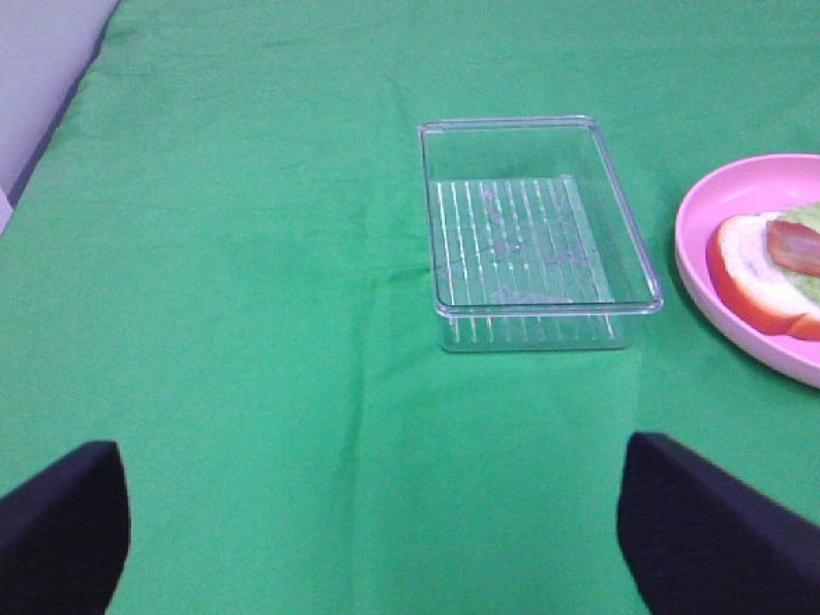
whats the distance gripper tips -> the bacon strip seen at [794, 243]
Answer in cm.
The bacon strip seen at [794, 243] sits 44.1 cm from the gripper's fingertips.

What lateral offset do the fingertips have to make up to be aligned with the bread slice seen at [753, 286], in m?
The lateral move that lines the hand up with the bread slice seen at [753, 286] is 0.249 m right.

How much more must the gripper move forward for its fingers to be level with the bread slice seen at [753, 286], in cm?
Along the gripper's pointing direction, the bread slice seen at [753, 286] lies ahead of the fingertips by 31.4 cm.

